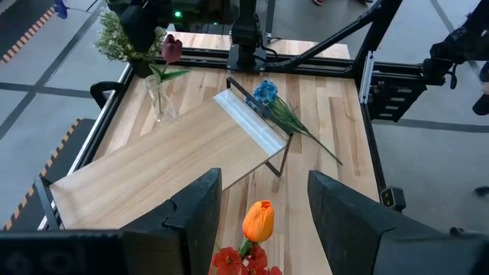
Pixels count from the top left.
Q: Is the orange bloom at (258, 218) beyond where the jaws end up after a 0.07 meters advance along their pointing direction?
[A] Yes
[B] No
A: A
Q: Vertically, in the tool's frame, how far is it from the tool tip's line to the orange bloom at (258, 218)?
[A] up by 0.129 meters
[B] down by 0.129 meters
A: B
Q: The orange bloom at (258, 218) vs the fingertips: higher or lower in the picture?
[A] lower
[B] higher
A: A
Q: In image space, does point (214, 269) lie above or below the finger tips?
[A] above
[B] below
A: B
